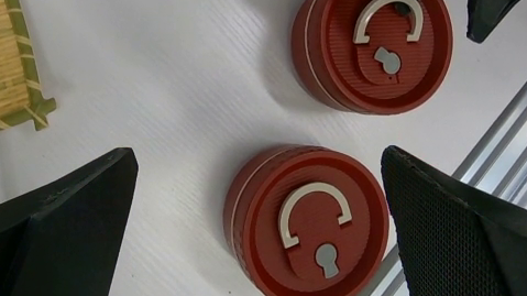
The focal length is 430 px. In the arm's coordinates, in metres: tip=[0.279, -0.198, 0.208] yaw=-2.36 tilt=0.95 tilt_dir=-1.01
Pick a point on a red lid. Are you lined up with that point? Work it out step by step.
Red lid: at (306, 211)
Where the gripper would land, going straight down: (184, 138)
Offset right in the picture ≈ 0.079 m
Offset up in the picture ≈ -0.050 m
Picture right, in the arm's axes = (cos(yaw), sin(yaw)) = (cos(-2.36), sin(-2.36)) = (-0.710, -0.704)
Picture up, in the arm's axes = (-sin(yaw), cos(yaw)) = (0.704, -0.710)
Move = offset right * picture right + offset up * picture up = 0.079 * (-0.710, -0.704) + (-0.050) * (0.704, -0.710) = (-0.091, -0.020) m
Goal = tip + move = (0.279, -0.198) + (-0.091, -0.020) = (0.188, -0.218) m
Length of the move = sqrt((-0.091)^2 + (-0.020)^2) = 0.093 m
Lined up (within 0.02 m)? 0.093 >= 0.02, so no
